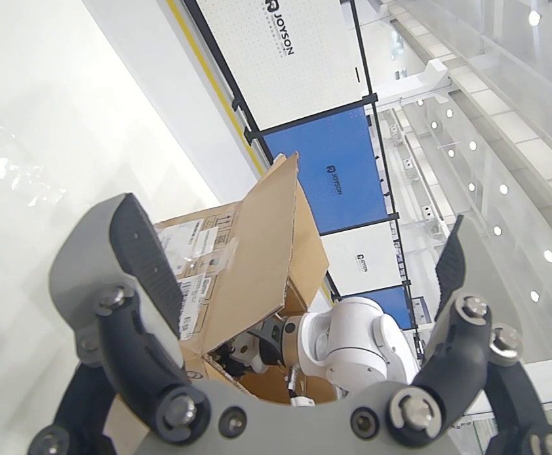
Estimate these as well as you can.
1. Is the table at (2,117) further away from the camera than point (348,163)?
No.
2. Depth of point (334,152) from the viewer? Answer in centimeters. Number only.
283.1
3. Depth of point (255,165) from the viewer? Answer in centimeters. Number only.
283.1
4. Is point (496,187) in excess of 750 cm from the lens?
No.
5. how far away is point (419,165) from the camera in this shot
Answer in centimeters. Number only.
692.8
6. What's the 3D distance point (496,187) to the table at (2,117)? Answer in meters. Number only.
7.248
